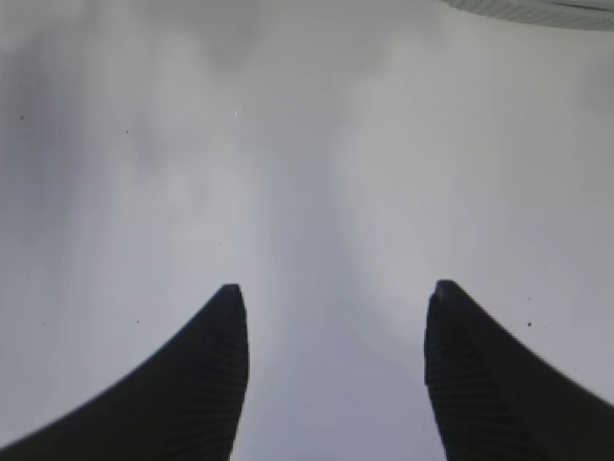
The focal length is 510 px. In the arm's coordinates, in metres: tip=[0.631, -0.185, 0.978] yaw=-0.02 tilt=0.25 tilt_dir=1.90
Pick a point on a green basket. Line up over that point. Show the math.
Green basket: pixel (553, 8)
Where the gripper would land: (353, 172)
Offset right in the image ~ 0.082 m
Offset up in the image ~ 0.080 m
Image right, in the arm's axes = (cos(yaw), sin(yaw)) = (cos(-0.02), sin(-0.02)) = (1.000, -0.020)
Image up, in the arm's axes = (-sin(yaw), cos(yaw)) = (0.020, 1.000)
Move = offset right * image right + offset up * image up = 0.082 * (1.000, -0.020) + 0.080 * (0.020, 1.000) = (0.084, 0.078) m
Goal = tip + move = (0.631, -0.185) + (0.084, 0.078) = (0.715, -0.107) m
Distance to move = sqrt(0.084**2 + 0.078**2) = 0.115 m
Lined up before moving (within 0.02 m)? 0.115 >= 0.02, so no
